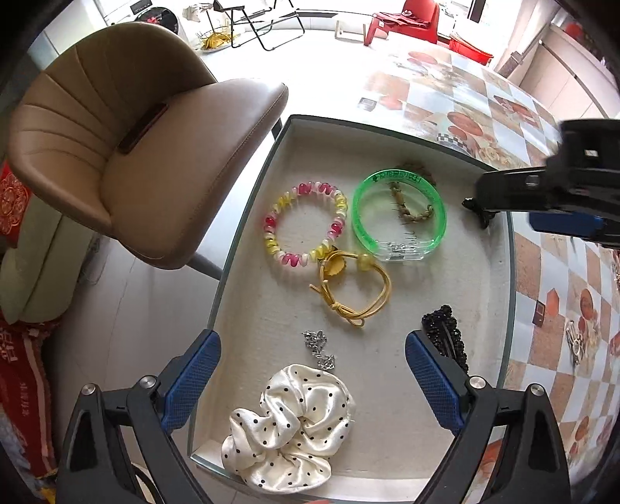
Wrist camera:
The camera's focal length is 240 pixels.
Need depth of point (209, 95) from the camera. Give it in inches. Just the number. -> 16.9
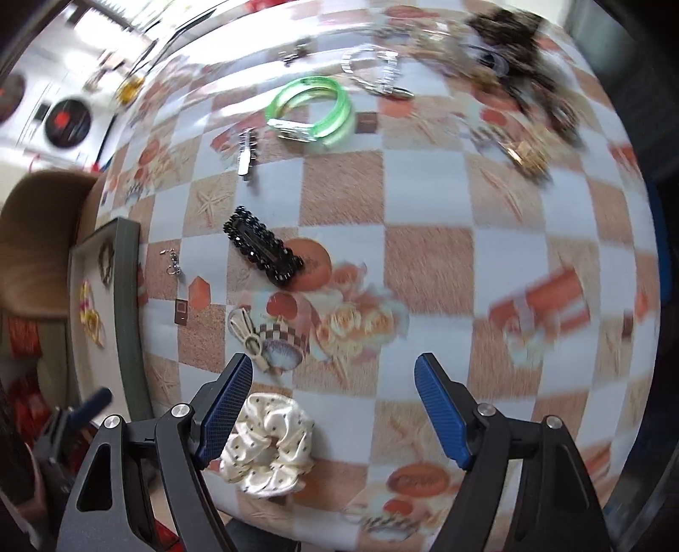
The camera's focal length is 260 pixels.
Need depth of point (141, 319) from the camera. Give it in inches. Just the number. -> 9.8
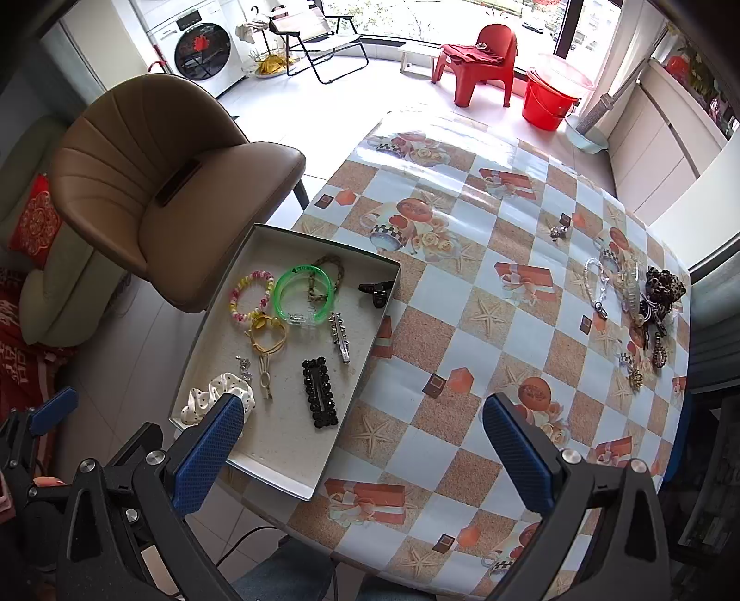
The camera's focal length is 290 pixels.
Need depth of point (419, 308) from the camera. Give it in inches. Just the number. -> 13.7
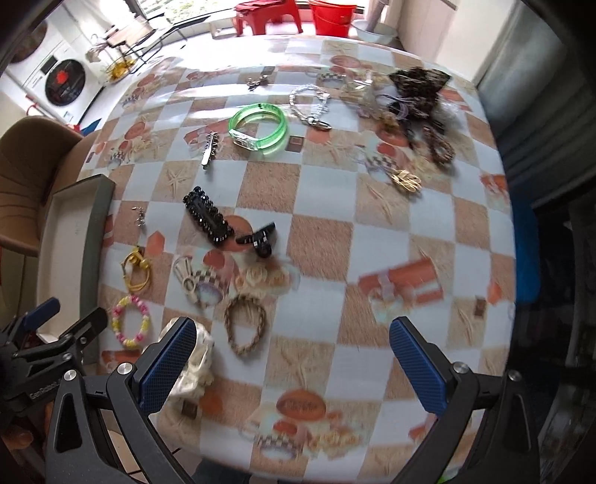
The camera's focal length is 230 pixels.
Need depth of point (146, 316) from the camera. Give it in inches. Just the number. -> 9.1
